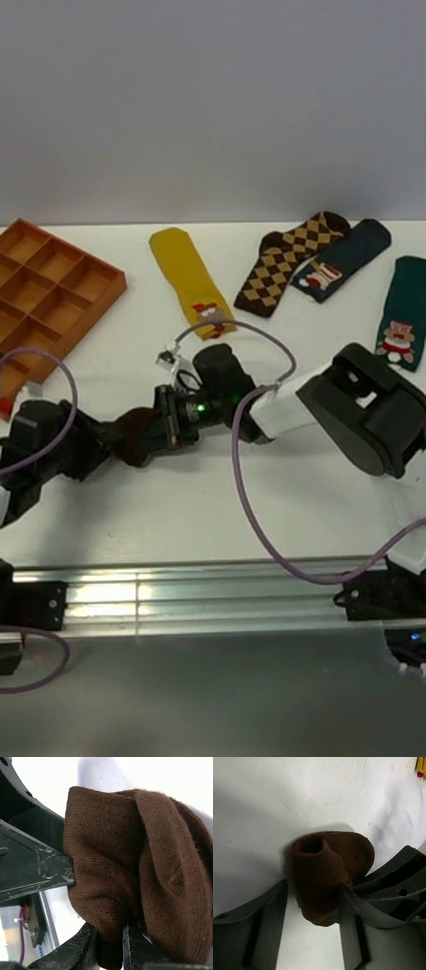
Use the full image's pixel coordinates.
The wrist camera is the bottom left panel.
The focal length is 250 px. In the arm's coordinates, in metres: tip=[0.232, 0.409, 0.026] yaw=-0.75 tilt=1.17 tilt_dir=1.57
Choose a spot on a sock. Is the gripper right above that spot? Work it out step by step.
Sock: pixel (158, 863)
Where the gripper would land: (136, 914)
Offset right in the image: about 0.043 m
Offset up in the image: about 0.035 m
Image right, in the arm's axes = (cos(yaw), sin(yaw)) = (cos(-0.75), sin(-0.75)) = (0.732, -0.682)
Image up, in the arm's axes = (-sin(yaw), cos(yaw)) = (0.682, 0.732)
Move = offset right * image right + offset up * image up = 0.043 * (0.732, -0.682) + 0.035 * (0.682, 0.732) = (0.055, -0.004) m
Goal = tip + move = (0.232, 0.409) + (0.055, -0.004) = (0.287, 0.405) m
Distance to move = sqrt(0.055^2 + (-0.004)^2) = 0.055 m
Lined up (within 0.02 m)? 0.055 >= 0.02, so no
